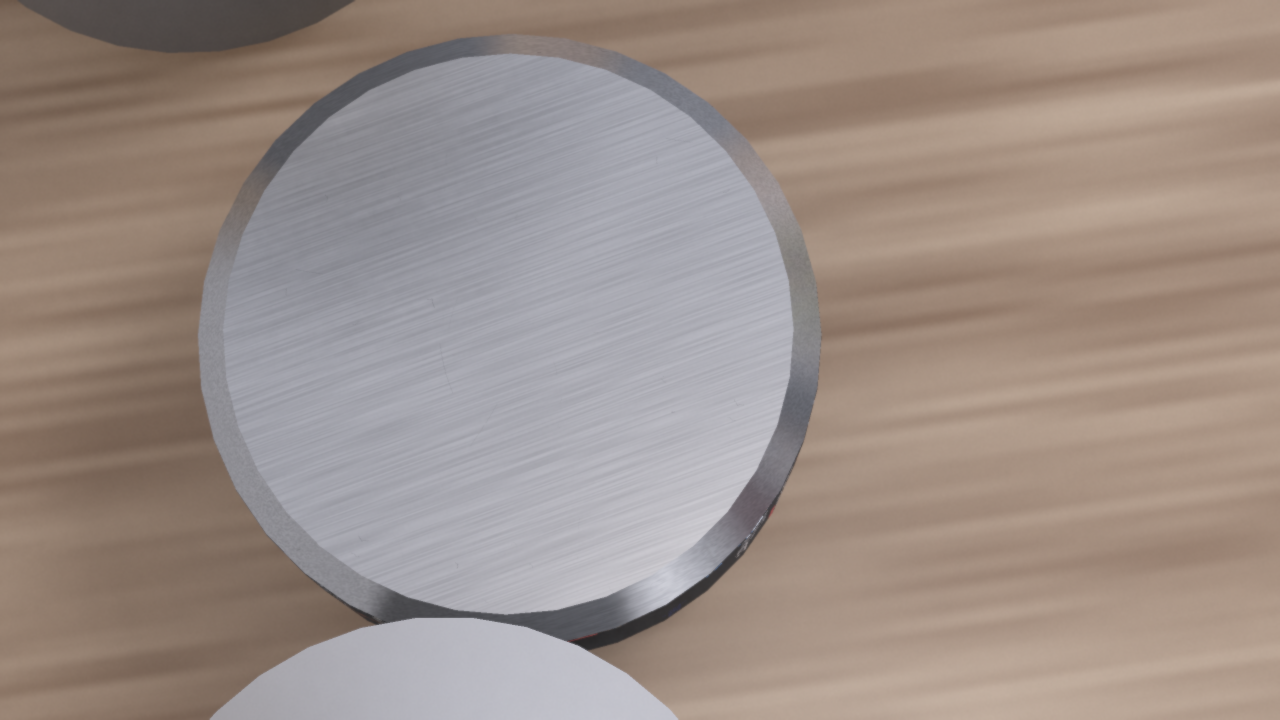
Q1. What is the distance between the can at [511, 340] and pixel [1146, 493], measured point to point? Answer in cm.
A1. ~9.9 cm

Q2. What's the length of the vector from pixel [102, 644] to pixel [643, 307]? Answer in cm.
A2. ~9.6 cm

Q3. Camera-to-pixel [734, 221] range? Answer in cm.
A3. ~38.0 cm

Q4. Tell me the distance between the camera and pixel [102, 644]. Answer in cm.
A4. ~40.5 cm

Q5. Tell me how far into the scene the can at [511, 340] sits, measured from the camera. Answer in cm.
A5. ~37.7 cm

Q6. Estimate the true distance between pixel [498, 186] and pixel [252, 505]. Answer in cm.
A6. ~5.4 cm

